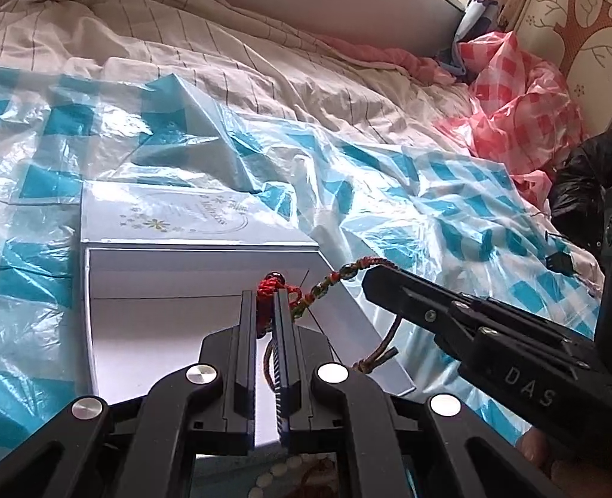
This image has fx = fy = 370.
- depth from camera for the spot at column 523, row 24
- 1267 mm from the camera.
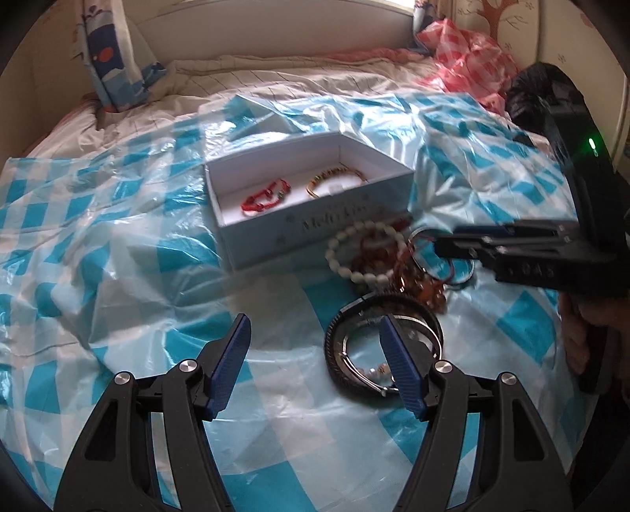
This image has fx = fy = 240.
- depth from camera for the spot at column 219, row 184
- 264 mm from the camera.
